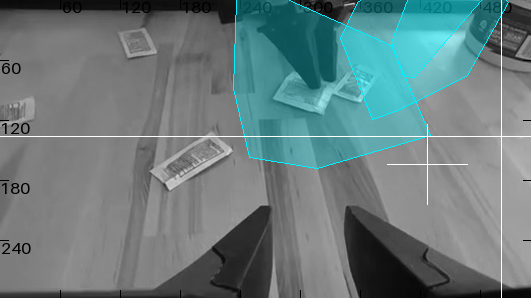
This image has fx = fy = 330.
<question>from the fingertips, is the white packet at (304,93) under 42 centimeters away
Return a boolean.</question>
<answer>True</answer>
